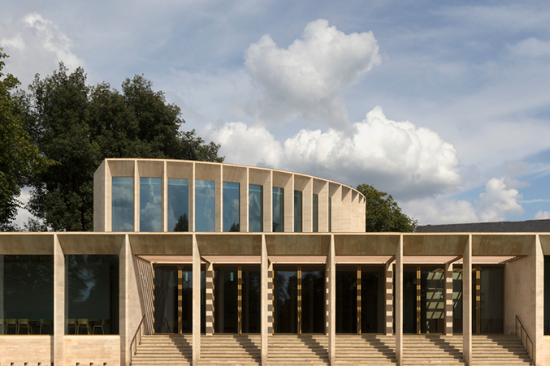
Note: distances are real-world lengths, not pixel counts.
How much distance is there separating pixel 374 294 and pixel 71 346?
15061 millimetres

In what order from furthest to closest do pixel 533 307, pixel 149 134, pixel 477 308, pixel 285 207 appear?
pixel 149 134 > pixel 285 207 > pixel 477 308 > pixel 533 307

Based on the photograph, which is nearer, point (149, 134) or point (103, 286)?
point (103, 286)

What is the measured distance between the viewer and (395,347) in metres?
35.1

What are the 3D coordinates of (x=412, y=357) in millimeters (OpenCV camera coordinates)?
(5937, 7449, 34116)

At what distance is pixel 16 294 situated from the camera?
35.7 meters

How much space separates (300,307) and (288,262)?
9.43 feet

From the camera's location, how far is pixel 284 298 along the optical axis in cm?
4171

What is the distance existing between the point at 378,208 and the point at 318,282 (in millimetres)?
35024

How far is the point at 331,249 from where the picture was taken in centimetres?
3407

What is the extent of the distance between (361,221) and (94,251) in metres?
27.5

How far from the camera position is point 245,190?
149 feet

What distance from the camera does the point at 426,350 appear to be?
3493 centimetres

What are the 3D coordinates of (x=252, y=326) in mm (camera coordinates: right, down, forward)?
(-1030, 7229, 41317)

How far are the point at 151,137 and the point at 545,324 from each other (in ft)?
112

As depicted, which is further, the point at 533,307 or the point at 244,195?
the point at 244,195

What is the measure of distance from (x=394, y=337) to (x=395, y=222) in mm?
38523

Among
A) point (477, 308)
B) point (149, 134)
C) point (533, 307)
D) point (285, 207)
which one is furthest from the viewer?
point (149, 134)

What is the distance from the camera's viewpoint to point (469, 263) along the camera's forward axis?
33380mm

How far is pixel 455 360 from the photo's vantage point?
33.8 meters

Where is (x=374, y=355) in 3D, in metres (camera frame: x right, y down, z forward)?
(4.36, 7.42, 34.69)

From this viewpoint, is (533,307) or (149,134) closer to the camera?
(533,307)

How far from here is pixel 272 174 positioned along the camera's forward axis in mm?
47304
